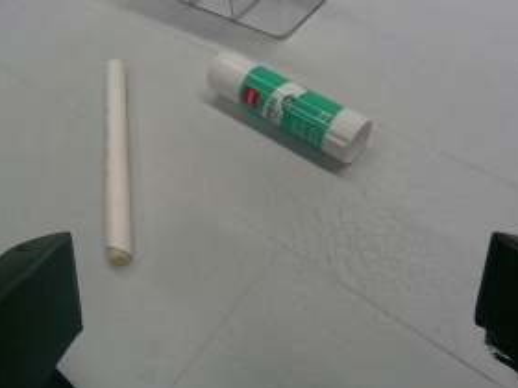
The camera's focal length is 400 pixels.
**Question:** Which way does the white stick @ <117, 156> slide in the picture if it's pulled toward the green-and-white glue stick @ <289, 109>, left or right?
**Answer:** right

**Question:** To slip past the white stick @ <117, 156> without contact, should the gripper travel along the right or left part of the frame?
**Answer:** right

